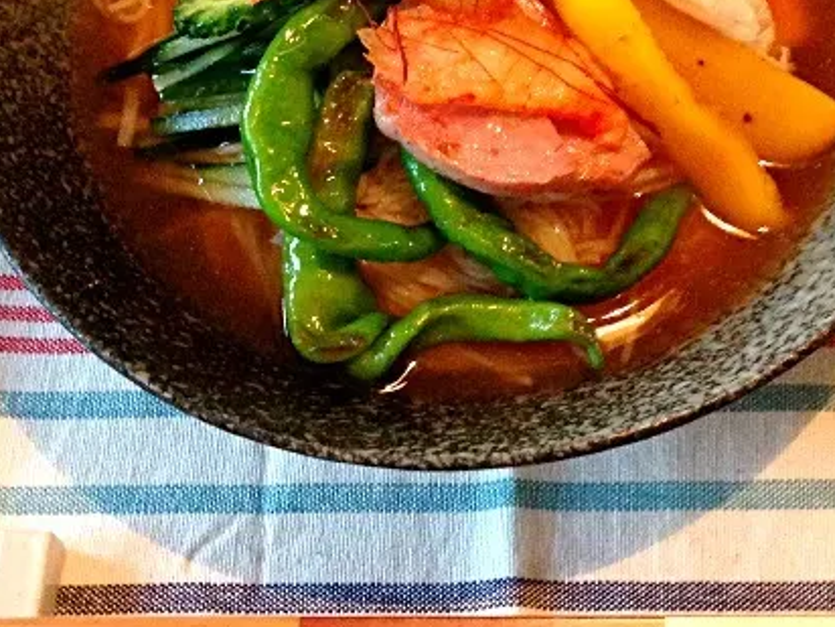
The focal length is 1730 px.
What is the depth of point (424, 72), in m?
0.350
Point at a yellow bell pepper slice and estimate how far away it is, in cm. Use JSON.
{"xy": [657, 84], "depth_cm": 35.4}
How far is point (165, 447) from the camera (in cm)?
35.1
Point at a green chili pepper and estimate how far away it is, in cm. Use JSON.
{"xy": [536, 260], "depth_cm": 35.2}
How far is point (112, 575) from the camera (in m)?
0.340
